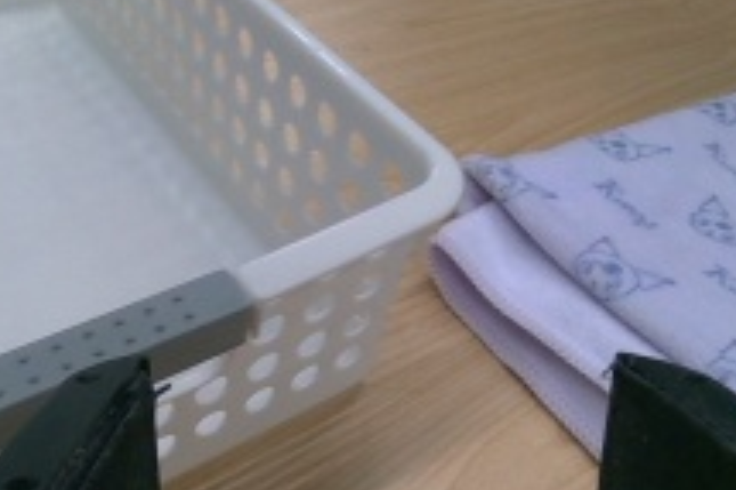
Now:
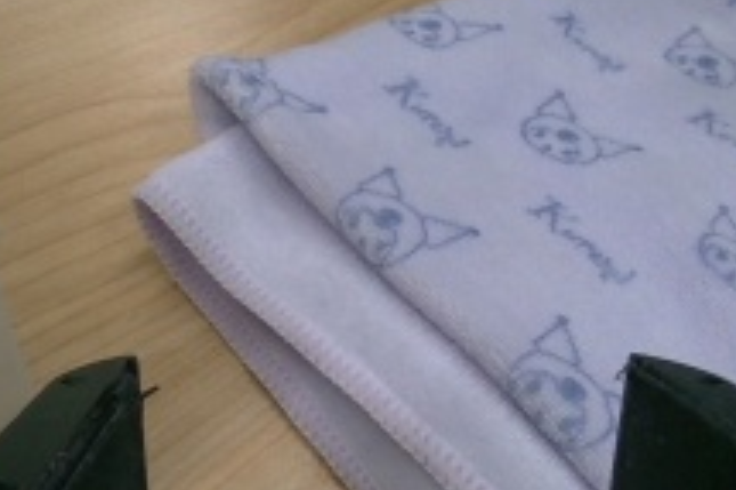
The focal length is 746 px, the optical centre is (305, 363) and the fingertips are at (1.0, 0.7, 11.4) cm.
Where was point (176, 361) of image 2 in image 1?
[452, 357]
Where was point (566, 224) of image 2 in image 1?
[731, 282]
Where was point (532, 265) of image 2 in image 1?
[712, 306]
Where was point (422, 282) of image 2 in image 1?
[640, 310]
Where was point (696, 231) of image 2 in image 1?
out of view
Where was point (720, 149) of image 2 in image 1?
out of view
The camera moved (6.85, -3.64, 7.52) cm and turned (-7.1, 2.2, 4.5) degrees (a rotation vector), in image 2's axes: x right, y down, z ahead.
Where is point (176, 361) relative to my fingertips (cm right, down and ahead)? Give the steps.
Match in image 1: (452, 357)
Lens distortion: small
With the camera's turn undone = (452, 357) rotated by (7.1, -2.2, -4.5) degrees = (419, 254)
Parallax in x = 419 - 176 = 243 px
Pixels from centre = 419 - 305 = 114 px
Depth = (focal length * move right - pixels from centre * move ahead) / parallax = (746 * 6.85 - 114 * 7.52) / 243 = (5110.1 - 857.28) / 243 = 4252.82 / 243 = 17.5 cm
Right of the camera = (x - centre x) * depth / focal length = (176 - 305) * 17.5 / 746 = -3.0 cm
Down from the camera = (y - centre y) * depth / focal length = (361 - 363) * 17.5 / 746 = 0.0 cm
From the fingertips = (right, down, depth) - fingertips = (-3.0, 0.0, 17.5) - (1.0, 0.7, 11.4) = (-4.0, -0.7, 6.1) cm
Between the fingers? no
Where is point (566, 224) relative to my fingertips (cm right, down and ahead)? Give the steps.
Match in image 1: (731, 282)
Lens distortion: small
With the camera's turn undone = (731, 282) rotated by (7.1, -2.2, -4.5) degrees = (692, 157)
Parallax in x = 692 - 566 = 126 px
Pixels from centre = 692 - 305 = 387 px
Depth = (focal length * move right - pixels from centre * move ahead) / parallax = (746 * 6.85 - 387 * 7.52) / 126 = (5110.1 - 2910.24) / 126 = 2199.86 / 126 = 17.5 cm
Right of the camera = (x - centre x) * depth / focal length = (566 - 305) * 17.5 / 746 = 6.1 cm
Down from the camera = (y - centre y) * depth / focal length = (224 - 363) * 17.5 / 746 = -3.3 cm
From the fingertips = (right, down, depth) - fingertips = (6.1, -3.3, 17.5) - (1.0, 0.7, 11.4) = (5.1, -4.0, 6.1) cm
Between the fingers? no
